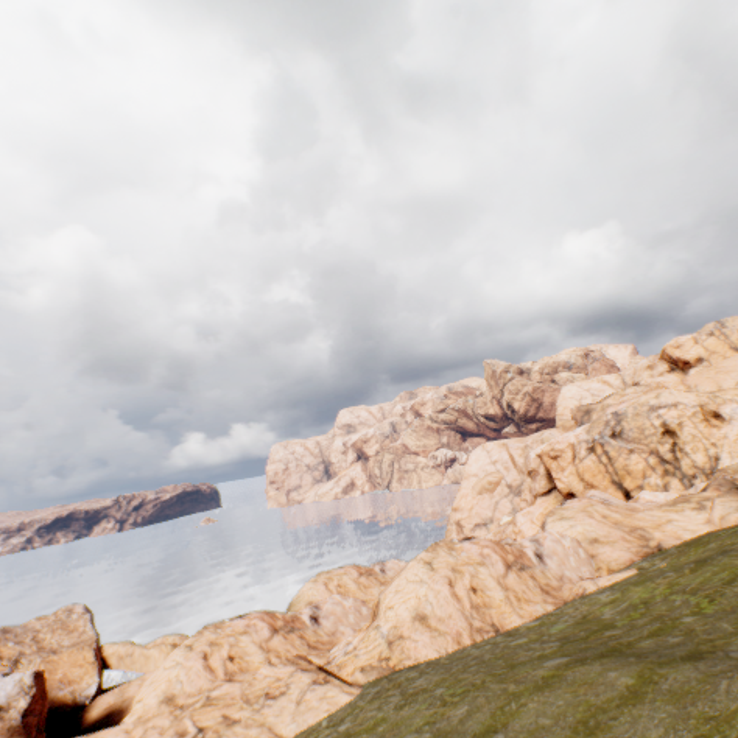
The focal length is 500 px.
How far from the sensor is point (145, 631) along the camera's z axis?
251ft

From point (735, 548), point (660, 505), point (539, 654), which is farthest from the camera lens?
point (660, 505)

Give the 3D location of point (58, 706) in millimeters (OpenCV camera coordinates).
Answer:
(-31729, 34873, 50371)

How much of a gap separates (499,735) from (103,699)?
42829 mm

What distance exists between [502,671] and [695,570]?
45.7ft

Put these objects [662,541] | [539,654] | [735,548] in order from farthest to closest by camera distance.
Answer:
[662,541] → [735,548] → [539,654]

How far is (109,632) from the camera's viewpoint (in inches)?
3101

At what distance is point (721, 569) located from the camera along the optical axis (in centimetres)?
2257

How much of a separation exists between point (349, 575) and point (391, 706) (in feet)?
127

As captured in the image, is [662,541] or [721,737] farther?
[662,541]

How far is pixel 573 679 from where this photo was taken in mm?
13751

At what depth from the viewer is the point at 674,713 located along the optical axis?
1021 cm

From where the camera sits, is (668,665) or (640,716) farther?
(668,665)

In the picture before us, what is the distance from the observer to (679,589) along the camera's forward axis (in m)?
22.4

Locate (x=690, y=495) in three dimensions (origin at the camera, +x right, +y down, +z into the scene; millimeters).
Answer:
(29405, 11784, 43105)

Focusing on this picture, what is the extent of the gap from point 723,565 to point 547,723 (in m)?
16.8

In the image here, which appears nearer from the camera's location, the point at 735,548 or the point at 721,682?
the point at 721,682

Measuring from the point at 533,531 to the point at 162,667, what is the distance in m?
51.8

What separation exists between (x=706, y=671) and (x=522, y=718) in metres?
4.89

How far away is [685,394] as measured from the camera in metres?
62.3

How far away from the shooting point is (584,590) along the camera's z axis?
3059cm

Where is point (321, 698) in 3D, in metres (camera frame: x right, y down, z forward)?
(-2.20, 15.65, 22.50)

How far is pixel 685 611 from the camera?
19.5 metres
